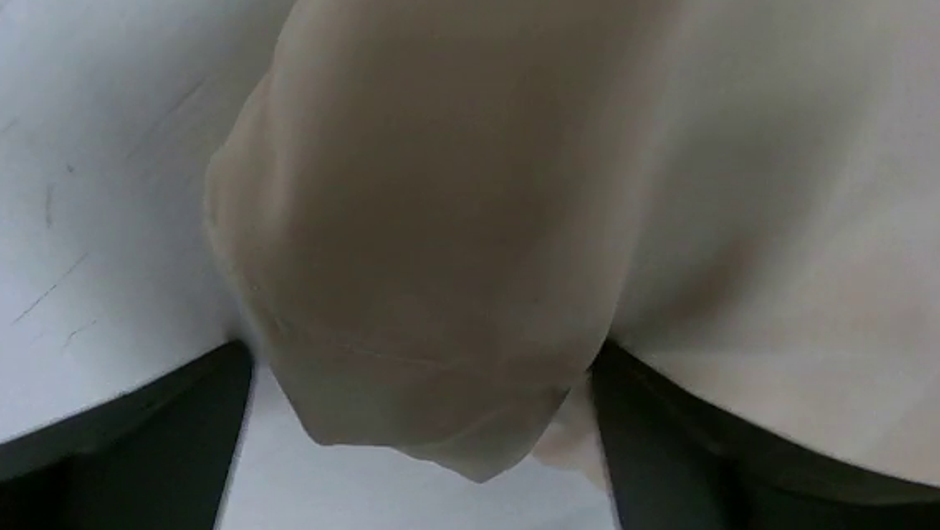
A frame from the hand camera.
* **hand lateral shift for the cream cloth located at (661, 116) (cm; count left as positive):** -4.1
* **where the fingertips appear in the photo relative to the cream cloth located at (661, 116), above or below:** below
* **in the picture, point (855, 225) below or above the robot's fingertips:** above
